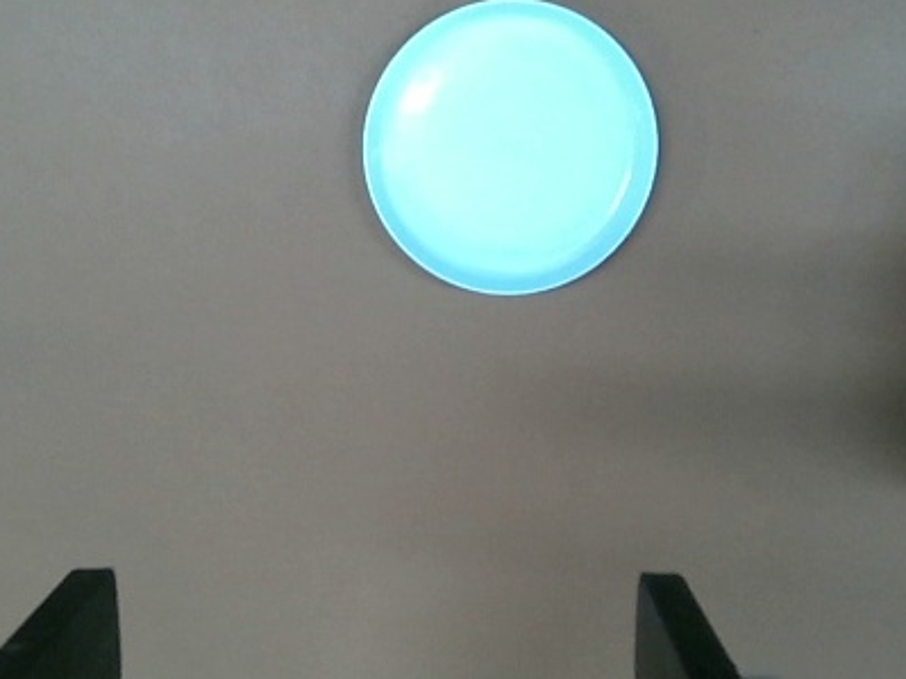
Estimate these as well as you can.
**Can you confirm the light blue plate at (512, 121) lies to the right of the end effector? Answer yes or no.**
Yes

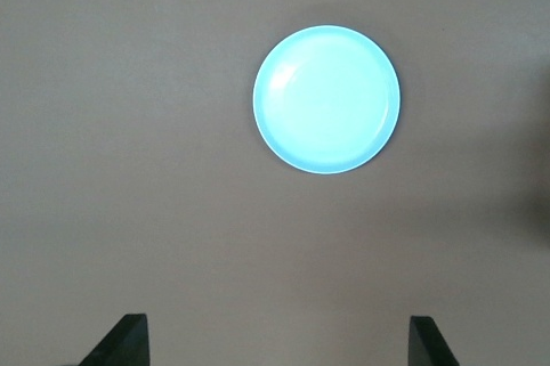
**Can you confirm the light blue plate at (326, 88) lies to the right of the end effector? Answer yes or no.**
Yes

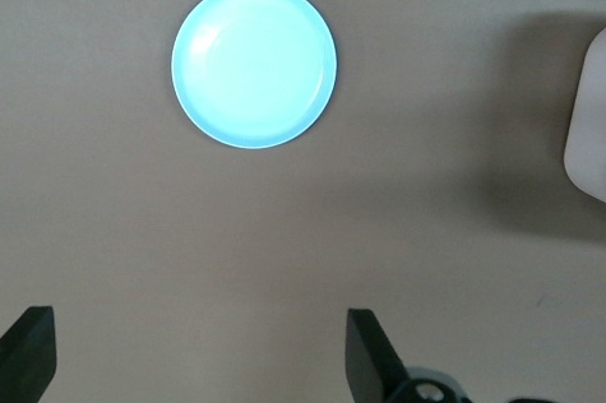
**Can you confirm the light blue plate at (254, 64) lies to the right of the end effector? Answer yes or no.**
Yes

